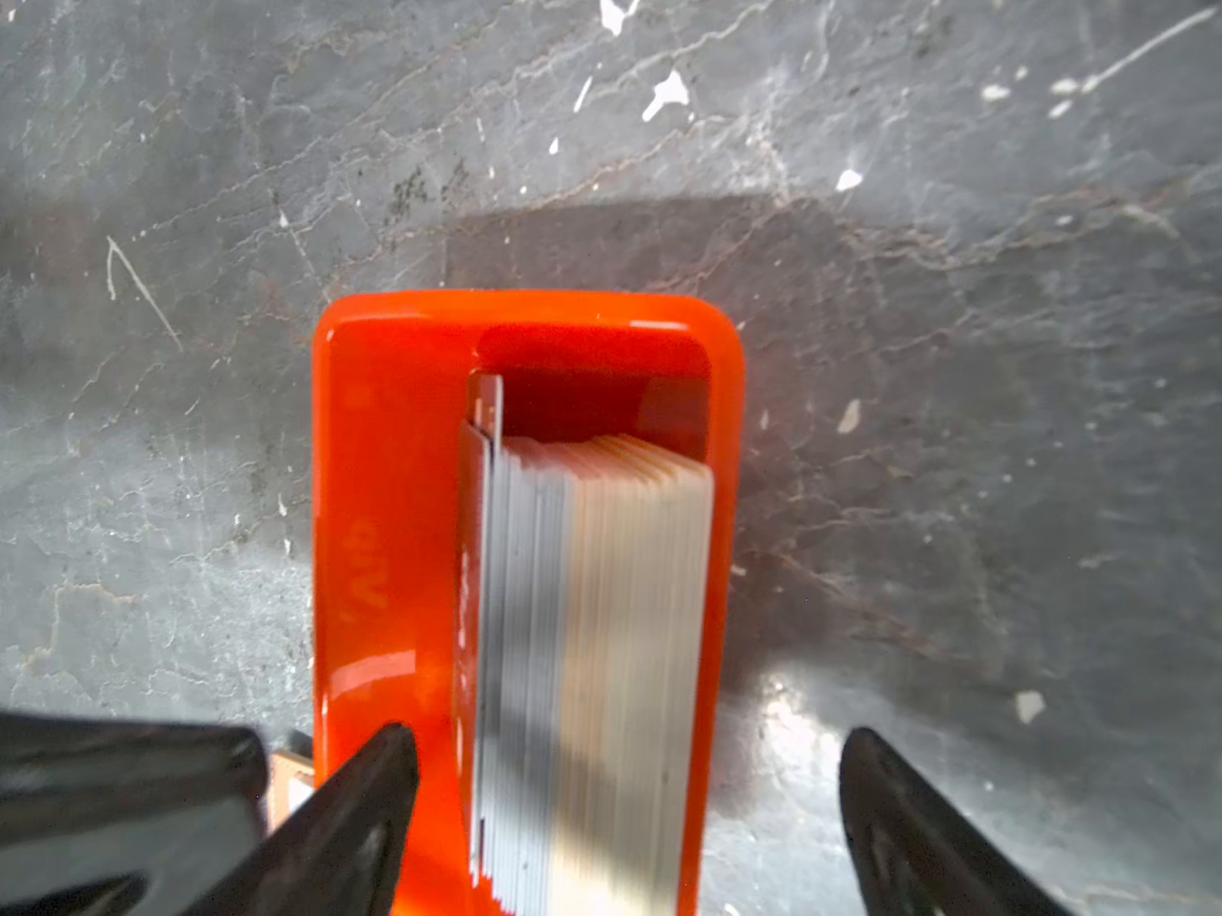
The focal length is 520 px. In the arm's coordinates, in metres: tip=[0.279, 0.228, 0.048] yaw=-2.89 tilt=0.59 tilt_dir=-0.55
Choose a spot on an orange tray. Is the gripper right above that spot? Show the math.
Orange tray: at (381, 471)
Where the gripper would land: (624, 751)
Offset right in the image: about -0.068 m
Offset up in the image: about 0.045 m
Image right, in the arm's axes = (cos(yaw), sin(yaw)) = (cos(-2.89), sin(-2.89)) = (-0.969, -0.249)
Image up, in the arm's axes = (-sin(yaw), cos(yaw)) = (0.249, -0.969)
Move = offset right * image right + offset up * image up = -0.068 * (-0.969, -0.249) + 0.045 * (0.249, -0.969) = (0.077, -0.027) m
Target = tip + move = (0.279, 0.228) + (0.077, -0.027) = (0.356, 0.201) m
Length of the move = sqrt(0.077^2 + (-0.027)^2) = 0.082 m
Lined up (within 0.02 m)? 0.082 >= 0.02, so no
